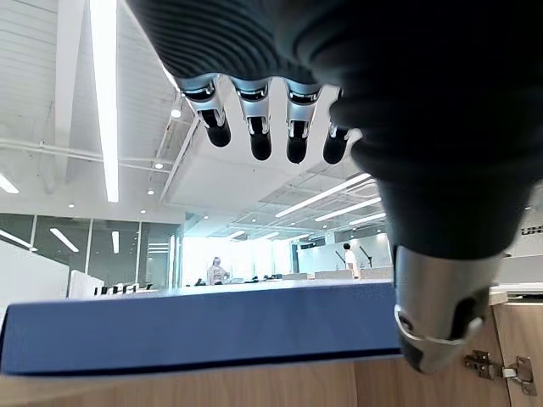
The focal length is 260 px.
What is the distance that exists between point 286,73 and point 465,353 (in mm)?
605

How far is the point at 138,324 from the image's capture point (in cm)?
13.7

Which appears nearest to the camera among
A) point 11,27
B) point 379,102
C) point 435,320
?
point 379,102

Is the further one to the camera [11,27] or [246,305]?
[11,27]

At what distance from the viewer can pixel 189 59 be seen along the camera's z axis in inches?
3.17

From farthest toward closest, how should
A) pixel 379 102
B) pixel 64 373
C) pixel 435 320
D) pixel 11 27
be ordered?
pixel 11 27, pixel 64 373, pixel 435 320, pixel 379 102

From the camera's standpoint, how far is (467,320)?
0.07 meters

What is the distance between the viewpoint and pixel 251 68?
84 mm

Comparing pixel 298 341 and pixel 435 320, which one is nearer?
pixel 435 320

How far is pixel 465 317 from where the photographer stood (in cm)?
6.9

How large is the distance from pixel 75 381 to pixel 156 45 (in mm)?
157

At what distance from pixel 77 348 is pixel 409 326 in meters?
0.15

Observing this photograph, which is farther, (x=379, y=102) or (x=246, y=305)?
(x=246, y=305)

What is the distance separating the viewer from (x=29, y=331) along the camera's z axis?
134 millimetres

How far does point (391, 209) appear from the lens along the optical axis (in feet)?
0.22

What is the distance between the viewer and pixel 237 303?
149 millimetres

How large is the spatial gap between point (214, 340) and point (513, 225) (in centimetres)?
13.8

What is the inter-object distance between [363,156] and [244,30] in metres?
0.04

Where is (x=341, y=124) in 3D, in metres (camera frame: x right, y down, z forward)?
(0.015, -0.023, 0.064)

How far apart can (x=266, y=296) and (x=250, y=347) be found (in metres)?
0.03

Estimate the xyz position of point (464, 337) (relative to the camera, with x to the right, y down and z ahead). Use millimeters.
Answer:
(51, 32, 72)

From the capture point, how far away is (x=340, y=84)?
5.8 centimetres

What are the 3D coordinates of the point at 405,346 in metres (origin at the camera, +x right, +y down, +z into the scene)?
(0.041, 0.041, 0.085)
